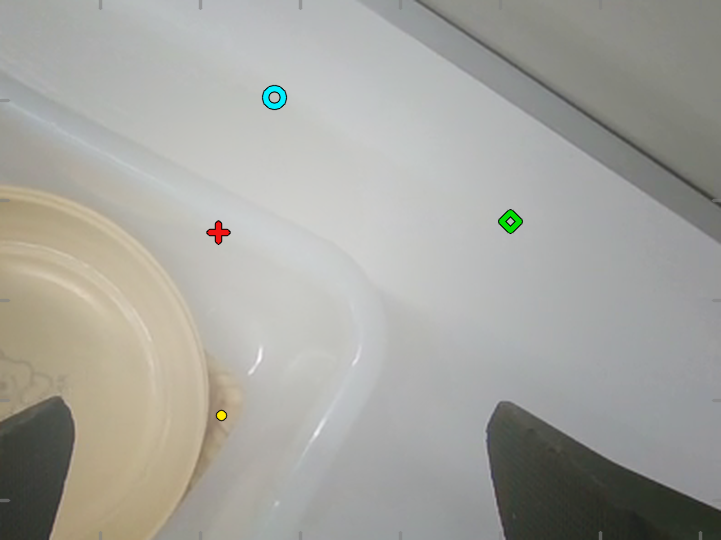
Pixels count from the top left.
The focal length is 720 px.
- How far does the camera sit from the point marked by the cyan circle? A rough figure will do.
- 17 inches
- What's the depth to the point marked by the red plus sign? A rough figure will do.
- 12 inches
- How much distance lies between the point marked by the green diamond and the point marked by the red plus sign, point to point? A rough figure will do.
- 8 inches
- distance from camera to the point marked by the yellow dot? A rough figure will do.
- 14 inches
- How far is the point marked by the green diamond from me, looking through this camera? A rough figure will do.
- 18 inches
